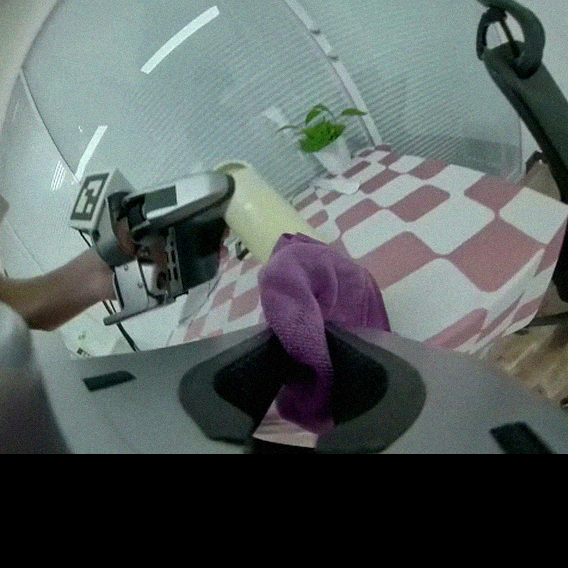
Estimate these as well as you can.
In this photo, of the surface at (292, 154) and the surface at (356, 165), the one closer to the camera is the surface at (356, 165).
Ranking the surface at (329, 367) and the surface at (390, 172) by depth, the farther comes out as the surface at (390, 172).
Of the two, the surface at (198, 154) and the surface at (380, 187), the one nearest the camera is the surface at (380, 187).
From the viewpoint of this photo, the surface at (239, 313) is 33.0 centimetres away.
